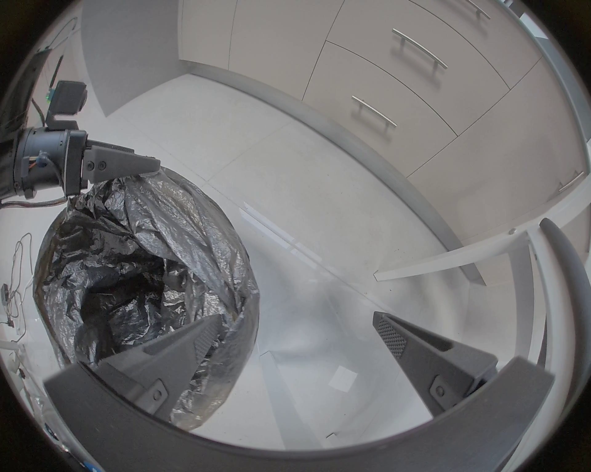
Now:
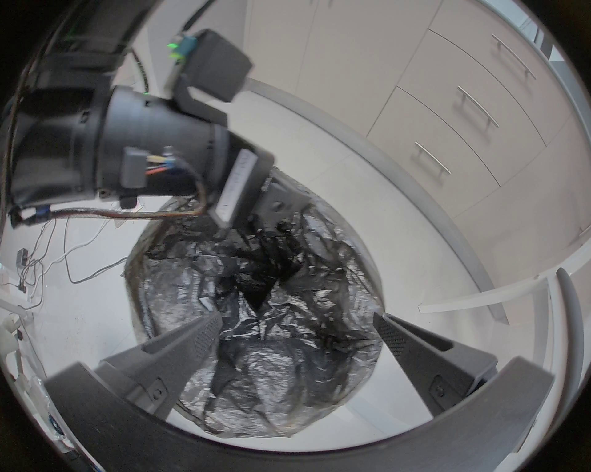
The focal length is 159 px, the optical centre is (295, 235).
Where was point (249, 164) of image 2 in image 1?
moved
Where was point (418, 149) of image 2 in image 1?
[358, 105]
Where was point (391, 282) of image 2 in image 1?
[338, 250]
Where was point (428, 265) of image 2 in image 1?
[383, 228]
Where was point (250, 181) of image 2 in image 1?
moved
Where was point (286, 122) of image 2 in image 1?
[221, 98]
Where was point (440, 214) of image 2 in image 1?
[394, 174]
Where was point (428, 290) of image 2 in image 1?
[385, 256]
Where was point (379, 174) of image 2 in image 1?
[323, 139]
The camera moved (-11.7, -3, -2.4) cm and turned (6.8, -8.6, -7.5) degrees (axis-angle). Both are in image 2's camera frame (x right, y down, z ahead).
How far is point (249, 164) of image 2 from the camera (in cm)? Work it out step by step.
In image 1: it moved, so can't triangulate
Depth ≈ 7.7 cm
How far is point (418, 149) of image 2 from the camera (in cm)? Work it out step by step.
In image 1: (358, 105)
Lens distortion: too large to triangulate
Depth ≈ 41.1 cm
